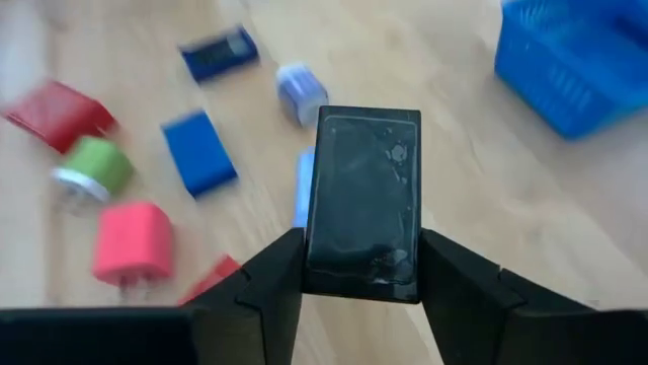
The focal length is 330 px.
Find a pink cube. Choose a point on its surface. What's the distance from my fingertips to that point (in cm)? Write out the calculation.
Where the fingertips would meet: pixel (357, 239), depth ≈ 10.9 cm
Pink cube: pixel (134, 259), depth ≈ 17.5 cm
Forward = object depth - fingertip depth = 17.5 - 10.9 = 6.6 cm
Right of the fingertips ≈ -11.3 cm
Down from the fingertips ≈ 2.2 cm
Distance = sqrt(forward^2 + right^2 + down^2) = sqrt(6.6^2 + (-11.3)^2 + 2.2^2) = 13.3 cm
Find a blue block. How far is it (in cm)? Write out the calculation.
Location: (206, 168)
Edges: (176, 163), (219, 142)
Span in pixels = sqrt((219 - 176)^2 + (163 - 142)^2) = 48 px
Actual span ≈ 3.3 cm
Distance from the camera = focal length * actual span / span in pixels = 330 * 3.3 / 48 = 22.7 cm
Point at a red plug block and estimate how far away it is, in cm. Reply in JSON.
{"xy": [57, 113], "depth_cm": 23.8}
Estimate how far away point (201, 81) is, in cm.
28.5
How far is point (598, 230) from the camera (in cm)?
20.8
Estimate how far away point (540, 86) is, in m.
0.238
